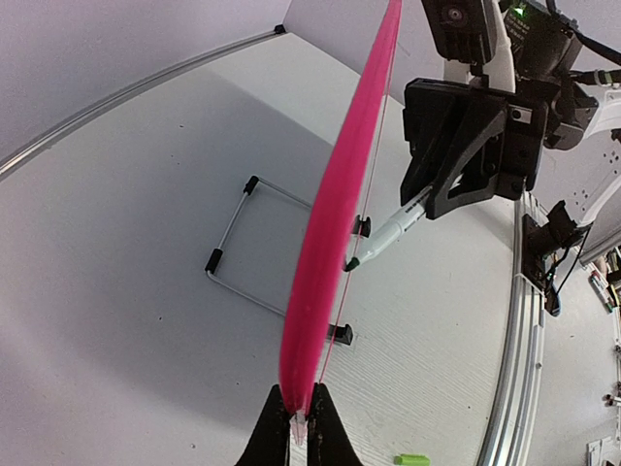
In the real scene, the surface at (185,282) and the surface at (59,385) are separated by 17.1 cm, point to point.
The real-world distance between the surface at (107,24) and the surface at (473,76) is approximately 45.0 cm.
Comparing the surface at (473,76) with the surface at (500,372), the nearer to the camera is the surface at (473,76).
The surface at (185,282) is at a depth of 32.8 cm.
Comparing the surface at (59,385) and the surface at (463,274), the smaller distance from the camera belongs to the surface at (59,385).
